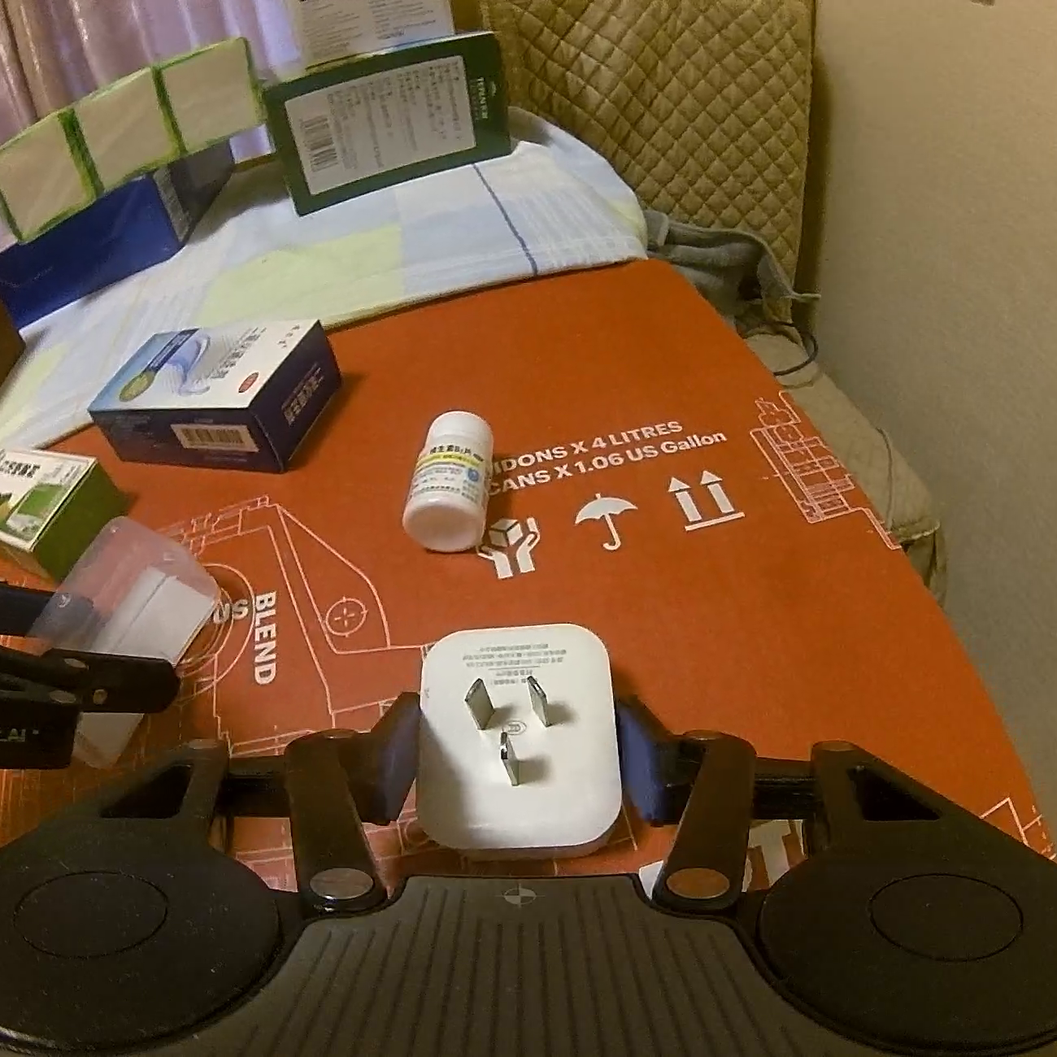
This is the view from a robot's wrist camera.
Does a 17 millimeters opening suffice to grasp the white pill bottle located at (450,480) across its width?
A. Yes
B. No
B
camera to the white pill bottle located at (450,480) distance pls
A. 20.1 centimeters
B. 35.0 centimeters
A
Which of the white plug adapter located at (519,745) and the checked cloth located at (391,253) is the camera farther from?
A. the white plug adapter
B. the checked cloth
B
